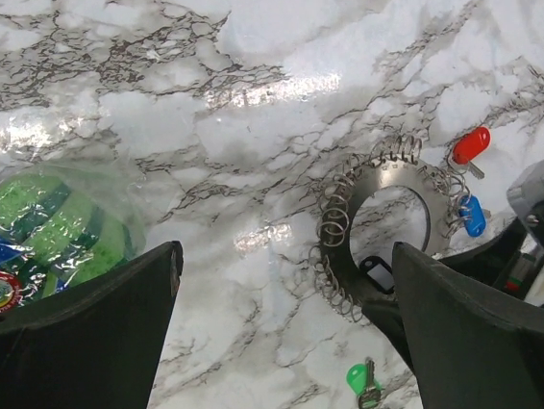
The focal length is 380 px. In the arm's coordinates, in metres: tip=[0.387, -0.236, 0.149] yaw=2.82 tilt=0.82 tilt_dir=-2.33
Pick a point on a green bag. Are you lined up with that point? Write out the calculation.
Green bag: at (59, 227)
Spot straight below the gripper: (215, 205)
Offset right in the picture ≈ -0.085 m
Offset up in the picture ≈ 0.006 m, after correcting for the viewing angle (in raw pixels, the point is below the landing spot)
Picture right, in the arm's axes = (cos(yaw), sin(yaw)) = (cos(2.82), sin(2.82)) = (-0.949, 0.316)
Picture up, in the arm's axes = (-sin(yaw), cos(yaw)) = (-0.316, -0.949)
Move = offset right × picture right + offset up × picture up = -0.085 × (-0.949, 0.316) + 0.006 × (-0.316, -0.949) = (0.079, -0.033) m
Goal = tip + move = (0.387, -0.236) + (0.079, -0.033) = (0.466, -0.269) m
Distance to move = √(0.079² + (-0.033)²) = 0.086 m
Lined up (within 0.02 m)? 0.086 ≥ 0.02, so no
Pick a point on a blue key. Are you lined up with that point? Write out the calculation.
Blue key: at (472, 216)
Spot straight below the gripper: (215, 205)
Offset right in the picture ≈ 0.247 m
Offset up in the picture ≈ -0.025 m
Picture right, in the arm's axes = (cos(yaw), sin(yaw)) = (cos(2.82), sin(2.82)) = (-0.949, 0.316)
Picture up, in the arm's axes = (-sin(yaw), cos(yaw)) = (-0.316, -0.949)
Move = offset right × picture right + offset up × picture up = 0.247 × (-0.949, 0.316) + (-0.025) × (-0.316, -0.949) = (-0.227, 0.102) m
Goal = tip + move = (0.387, -0.236) + (-0.227, 0.102) = (0.160, -0.134) m
Distance to move = √((-0.227)² + 0.102²) = 0.249 m
Lined up (within 0.02 m)? 0.249 ≥ 0.02, so no
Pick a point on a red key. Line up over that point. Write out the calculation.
Red key: at (468, 145)
Spot straight below the gripper: (215, 205)
Offset right in the picture ≈ 0.231 m
Offset up in the picture ≈ 0.042 m
Picture right, in the arm's axes = (cos(yaw), sin(yaw)) = (cos(2.82), sin(2.82)) = (-0.949, 0.316)
Picture up, in the arm's axes = (-sin(yaw), cos(yaw)) = (-0.316, -0.949)
Move = offset right × picture right + offset up × picture up = 0.231 × (-0.949, 0.316) + 0.042 × (-0.316, -0.949) = (-0.232, 0.033) m
Goal = tip + move = (0.387, -0.236) + (-0.232, 0.033) = (0.155, -0.203) m
Distance to move = √((-0.232)² + 0.033²) = 0.234 m
Lined up before moving (within 0.02 m)? 0.234 ≥ 0.02, so no
